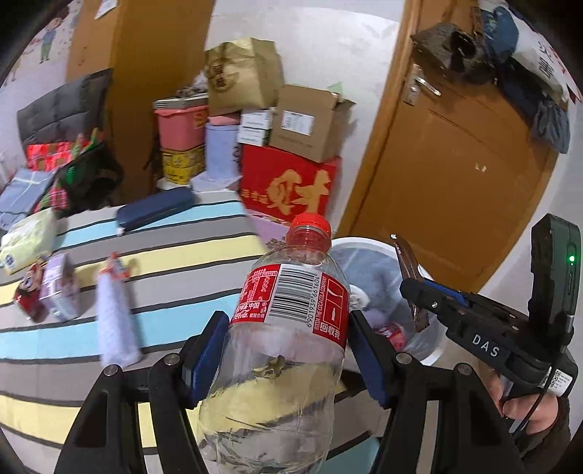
<question>For the log: distance between the spot at (312, 281) and the sachet near (408, 259)? Answer in metres. Tell me briefly.</question>
<answer>Estimated: 0.122 metres.</answer>
<question>distance from the white wrapper near (117, 310) to the striped bedspread near (175, 255)? Answer in metres. Tell me briefly.</question>
<answer>It comes to 0.116 metres.</answer>
<question>Tell me the depth offset from the white wrapper near (117, 310) to the striped bedspread near (175, 255). Answer in metres. Tell me briefly.</question>
<answer>0.099 metres farther.</answer>
<question>What's the z-distance of the blue case near (153, 212) from the camera? Answer in metres. Tell me briefly.</question>
<answer>About 0.307 metres from the camera.</answer>
<question>Distance of the sachet near (408, 259) from the lens? Answer in metres. Tell me briefly.</question>
<answer>I'd estimate 0.180 metres.</answer>
